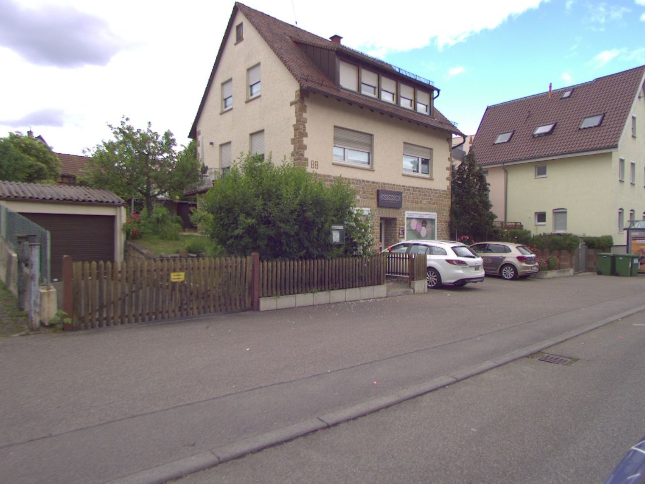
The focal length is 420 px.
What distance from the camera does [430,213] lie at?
21.0 meters

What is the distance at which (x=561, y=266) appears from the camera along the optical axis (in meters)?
20.3

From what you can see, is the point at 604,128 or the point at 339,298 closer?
the point at 339,298

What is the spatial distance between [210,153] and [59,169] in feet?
85.5

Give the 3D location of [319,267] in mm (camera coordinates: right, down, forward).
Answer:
(-78, 547, 9392)

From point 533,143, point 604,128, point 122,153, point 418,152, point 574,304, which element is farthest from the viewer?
point 533,143

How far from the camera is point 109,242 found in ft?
44.7

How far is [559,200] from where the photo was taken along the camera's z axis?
27740 mm

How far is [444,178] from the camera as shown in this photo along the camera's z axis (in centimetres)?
2175

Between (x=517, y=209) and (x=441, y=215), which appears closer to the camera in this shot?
(x=441, y=215)

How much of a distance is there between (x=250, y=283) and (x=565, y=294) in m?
9.63

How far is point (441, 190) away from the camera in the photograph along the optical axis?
21.6 meters

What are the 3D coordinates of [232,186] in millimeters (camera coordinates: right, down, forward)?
(-1912, -1140, 8849)

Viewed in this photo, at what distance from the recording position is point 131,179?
17093 mm

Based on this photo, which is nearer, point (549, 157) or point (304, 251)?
point (304, 251)

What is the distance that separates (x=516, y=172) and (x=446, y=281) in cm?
2018

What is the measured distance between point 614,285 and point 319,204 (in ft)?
41.4

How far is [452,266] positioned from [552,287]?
4.14 m

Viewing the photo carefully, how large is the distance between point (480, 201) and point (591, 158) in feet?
32.6

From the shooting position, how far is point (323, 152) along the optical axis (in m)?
16.3

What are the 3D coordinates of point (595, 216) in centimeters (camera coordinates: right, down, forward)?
(1650, -147, 2617)

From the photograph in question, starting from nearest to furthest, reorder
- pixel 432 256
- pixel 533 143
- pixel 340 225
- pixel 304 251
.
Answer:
pixel 304 251, pixel 340 225, pixel 432 256, pixel 533 143

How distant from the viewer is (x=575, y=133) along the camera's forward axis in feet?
90.2
